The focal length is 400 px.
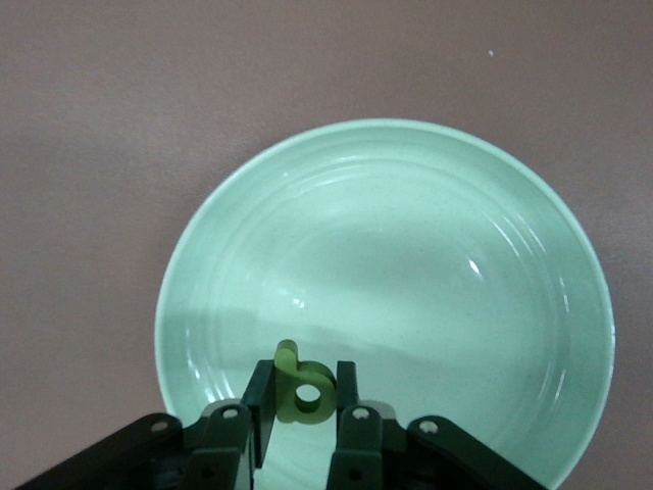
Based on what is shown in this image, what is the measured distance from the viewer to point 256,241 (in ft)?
0.621

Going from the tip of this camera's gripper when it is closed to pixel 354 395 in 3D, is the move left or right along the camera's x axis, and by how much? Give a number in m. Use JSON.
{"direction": "right", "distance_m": 0.019}

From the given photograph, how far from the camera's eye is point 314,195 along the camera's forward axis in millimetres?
186

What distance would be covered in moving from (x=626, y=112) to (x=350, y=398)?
0.181 m

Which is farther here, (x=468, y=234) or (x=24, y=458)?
(x=24, y=458)

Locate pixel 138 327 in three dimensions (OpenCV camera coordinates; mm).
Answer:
(-99, 40, 202)

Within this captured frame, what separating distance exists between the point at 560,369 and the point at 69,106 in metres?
0.267

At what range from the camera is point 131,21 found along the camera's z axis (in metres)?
0.188

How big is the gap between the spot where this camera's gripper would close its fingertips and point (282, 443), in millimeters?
55

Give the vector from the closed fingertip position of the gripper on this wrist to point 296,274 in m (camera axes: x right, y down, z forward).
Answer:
(-0.006, -0.050, 0.029)

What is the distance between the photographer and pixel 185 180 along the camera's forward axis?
0.194 m

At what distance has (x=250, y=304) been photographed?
0.195 metres

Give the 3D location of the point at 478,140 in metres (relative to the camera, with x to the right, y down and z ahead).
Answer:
(0.060, -0.044, 0.159)

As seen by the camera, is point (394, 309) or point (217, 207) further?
point (394, 309)

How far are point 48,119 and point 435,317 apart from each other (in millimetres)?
214

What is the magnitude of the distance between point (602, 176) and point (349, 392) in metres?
0.157

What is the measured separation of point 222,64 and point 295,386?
5.92 inches

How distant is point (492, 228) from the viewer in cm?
18.5

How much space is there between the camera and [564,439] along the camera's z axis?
0.577 ft

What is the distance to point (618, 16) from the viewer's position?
0.179m

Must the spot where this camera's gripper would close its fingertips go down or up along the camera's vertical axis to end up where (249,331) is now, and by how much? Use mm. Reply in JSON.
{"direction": "up", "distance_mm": 22}

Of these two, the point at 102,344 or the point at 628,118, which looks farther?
the point at 102,344

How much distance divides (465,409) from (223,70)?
204 millimetres

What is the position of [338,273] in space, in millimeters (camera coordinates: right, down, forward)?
(4, 11, 192)

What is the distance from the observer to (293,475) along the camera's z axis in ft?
0.652
